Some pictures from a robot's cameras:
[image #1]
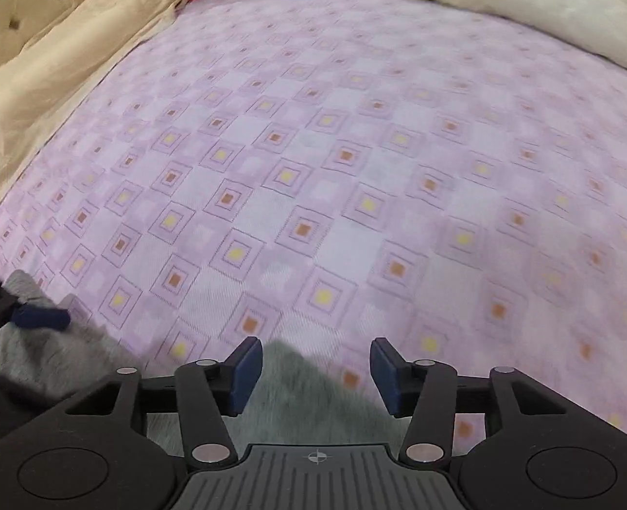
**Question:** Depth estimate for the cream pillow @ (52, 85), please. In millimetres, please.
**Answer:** 460 millimetres

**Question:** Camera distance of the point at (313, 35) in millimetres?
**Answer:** 496 millimetres

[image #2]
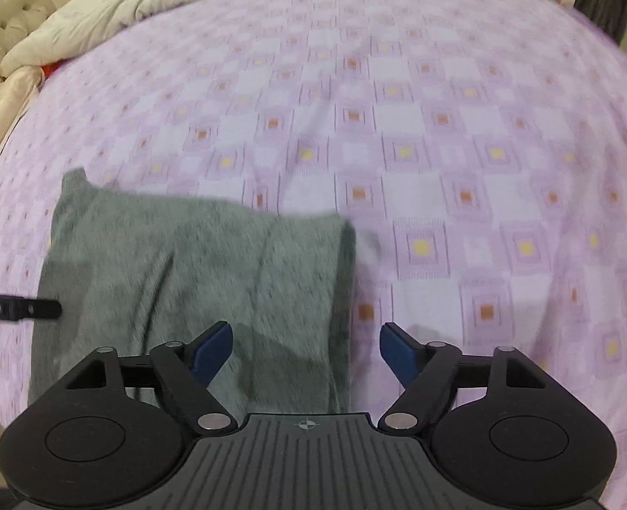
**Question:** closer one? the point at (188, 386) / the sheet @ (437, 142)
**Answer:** The point at (188, 386)

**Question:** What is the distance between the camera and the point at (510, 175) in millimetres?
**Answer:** 222 millimetres

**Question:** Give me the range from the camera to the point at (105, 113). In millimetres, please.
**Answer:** 364 millimetres

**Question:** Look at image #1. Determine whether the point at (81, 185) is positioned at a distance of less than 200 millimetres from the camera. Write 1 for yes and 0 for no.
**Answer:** 0

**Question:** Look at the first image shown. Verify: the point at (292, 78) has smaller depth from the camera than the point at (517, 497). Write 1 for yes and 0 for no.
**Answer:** 0

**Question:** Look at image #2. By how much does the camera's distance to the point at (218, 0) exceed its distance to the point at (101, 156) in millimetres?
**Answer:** 180 millimetres

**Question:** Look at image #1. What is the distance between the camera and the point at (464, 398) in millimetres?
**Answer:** 82 millimetres

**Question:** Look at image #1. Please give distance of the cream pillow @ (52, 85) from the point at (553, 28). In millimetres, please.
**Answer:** 872 millimetres

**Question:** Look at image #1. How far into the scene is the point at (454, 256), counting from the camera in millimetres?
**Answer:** 269 millimetres

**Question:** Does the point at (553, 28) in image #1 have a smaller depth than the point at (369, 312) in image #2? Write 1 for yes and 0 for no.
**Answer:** 0

